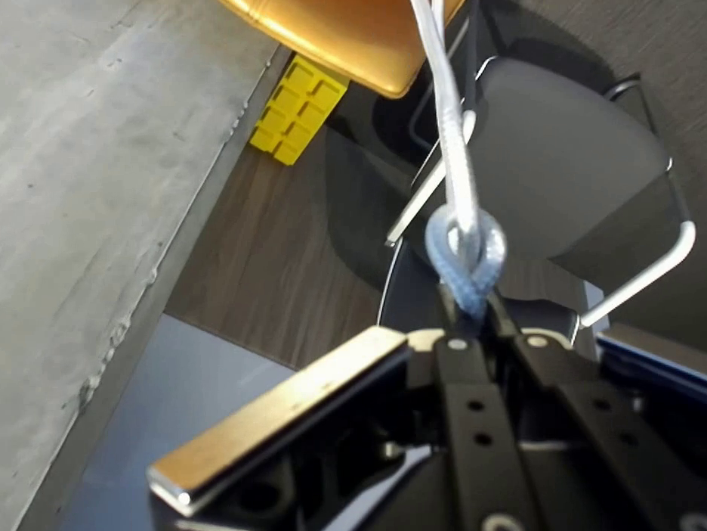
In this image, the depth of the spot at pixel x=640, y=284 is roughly 120 centimeters.
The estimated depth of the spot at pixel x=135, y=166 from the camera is 51 centimeters.
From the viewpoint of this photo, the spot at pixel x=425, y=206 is 116 centimeters away.
